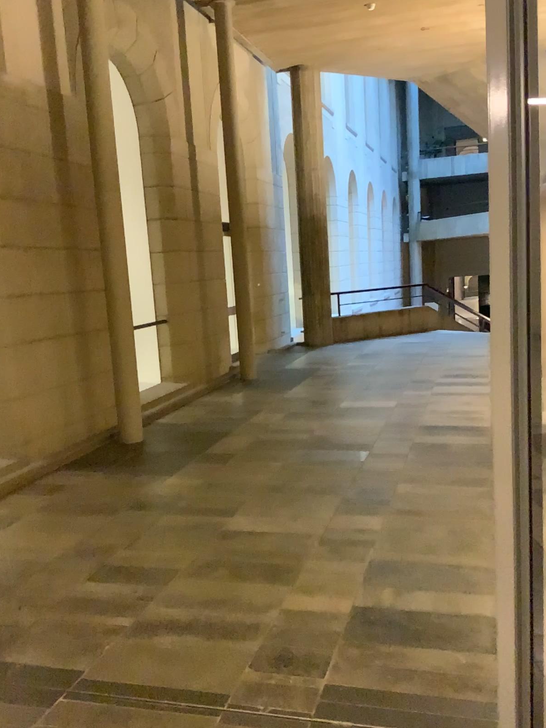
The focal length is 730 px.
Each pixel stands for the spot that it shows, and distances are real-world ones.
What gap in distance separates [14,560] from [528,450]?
3.16 metres

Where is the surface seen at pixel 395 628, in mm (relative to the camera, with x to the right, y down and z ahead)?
(491, 1063, 2931)

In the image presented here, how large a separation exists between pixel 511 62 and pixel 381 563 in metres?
2.73

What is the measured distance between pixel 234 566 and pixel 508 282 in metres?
2.61

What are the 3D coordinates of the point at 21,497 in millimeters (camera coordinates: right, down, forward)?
(-1684, 900, 4871)

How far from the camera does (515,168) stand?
1321 mm

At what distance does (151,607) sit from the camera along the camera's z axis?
3247 mm

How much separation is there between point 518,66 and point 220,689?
2.20 meters

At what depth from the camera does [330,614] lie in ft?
10.1

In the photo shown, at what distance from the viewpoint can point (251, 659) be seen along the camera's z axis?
9.07ft

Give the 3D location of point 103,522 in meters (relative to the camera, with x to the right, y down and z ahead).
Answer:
(-1.02, 0.95, 4.38)

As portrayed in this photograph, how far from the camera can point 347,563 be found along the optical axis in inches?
142

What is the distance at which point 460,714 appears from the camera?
7.79ft

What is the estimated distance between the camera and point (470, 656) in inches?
107

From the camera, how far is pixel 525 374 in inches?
58.4

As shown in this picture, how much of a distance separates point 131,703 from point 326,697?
2.23 feet

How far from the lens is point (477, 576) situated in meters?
3.32
